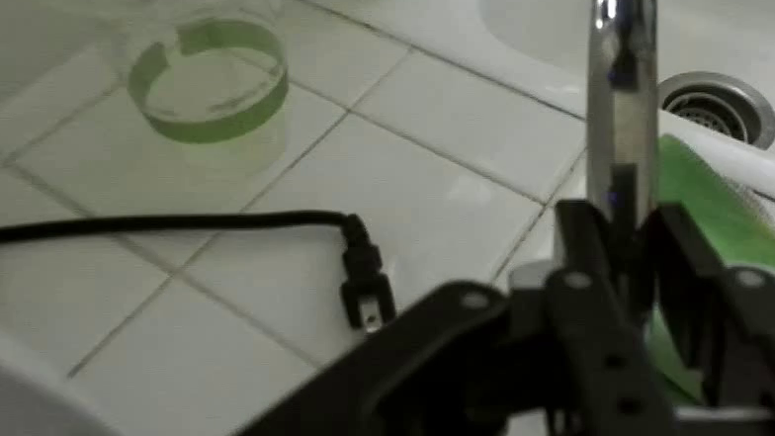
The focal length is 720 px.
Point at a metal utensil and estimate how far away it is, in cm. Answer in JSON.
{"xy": [622, 89], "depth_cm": 16.3}
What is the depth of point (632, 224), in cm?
16.4
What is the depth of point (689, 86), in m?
0.678
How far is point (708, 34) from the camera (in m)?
0.708
